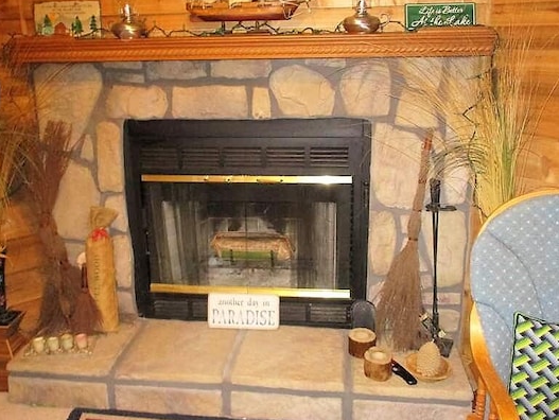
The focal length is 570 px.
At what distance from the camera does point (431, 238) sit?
245cm

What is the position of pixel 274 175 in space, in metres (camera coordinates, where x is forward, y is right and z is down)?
(2.46, -0.02, -0.15)

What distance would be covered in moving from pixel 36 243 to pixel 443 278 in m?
1.84

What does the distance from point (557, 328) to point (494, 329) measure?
0.17 meters

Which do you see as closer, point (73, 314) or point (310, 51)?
point (310, 51)

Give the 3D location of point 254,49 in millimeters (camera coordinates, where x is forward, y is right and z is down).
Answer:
(2156, -96, -607)

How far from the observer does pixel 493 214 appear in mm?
1740

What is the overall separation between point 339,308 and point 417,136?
842mm

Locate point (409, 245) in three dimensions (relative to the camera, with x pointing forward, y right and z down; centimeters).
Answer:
(239, 54, 15)

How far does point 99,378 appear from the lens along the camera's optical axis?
2314 mm

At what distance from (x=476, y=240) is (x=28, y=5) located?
2068 mm

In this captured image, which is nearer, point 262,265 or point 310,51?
point 310,51

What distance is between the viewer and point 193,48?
2167 mm

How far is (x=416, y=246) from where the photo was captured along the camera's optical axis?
240cm

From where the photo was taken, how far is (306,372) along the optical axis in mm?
2269

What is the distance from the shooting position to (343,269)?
2584mm

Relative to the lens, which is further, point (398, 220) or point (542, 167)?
point (398, 220)

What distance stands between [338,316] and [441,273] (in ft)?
1.63

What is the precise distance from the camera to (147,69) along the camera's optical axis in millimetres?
2416

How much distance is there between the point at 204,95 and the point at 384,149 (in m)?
0.79

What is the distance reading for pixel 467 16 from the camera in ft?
7.24
